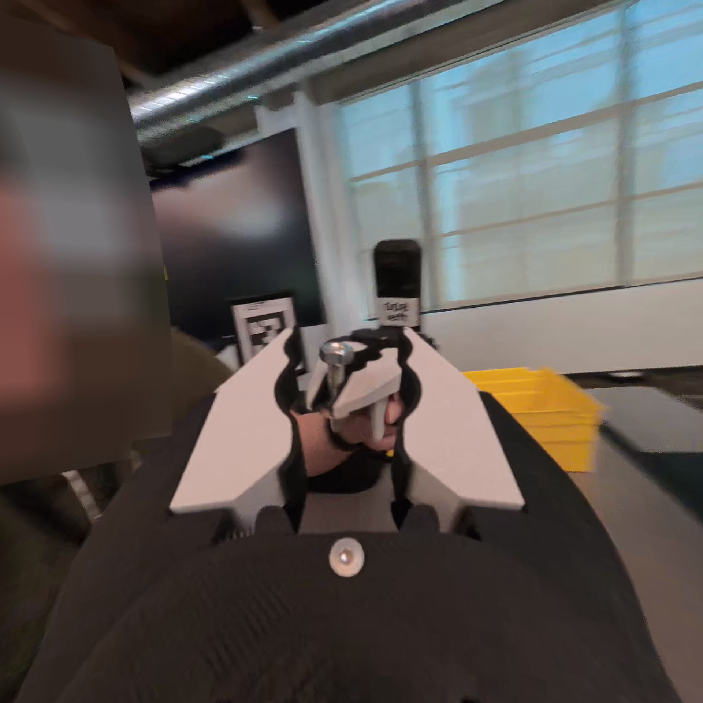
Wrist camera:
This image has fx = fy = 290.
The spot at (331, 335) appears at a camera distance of 2.92 m.
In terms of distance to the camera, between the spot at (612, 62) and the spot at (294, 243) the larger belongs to the spot at (612, 62).
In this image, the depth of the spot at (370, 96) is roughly 2.70 m.
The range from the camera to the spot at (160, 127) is 2.53 m.
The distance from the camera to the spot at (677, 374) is 2.40 m.
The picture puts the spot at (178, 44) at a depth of 2.60 m.
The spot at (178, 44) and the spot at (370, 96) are 1.74 m apart.
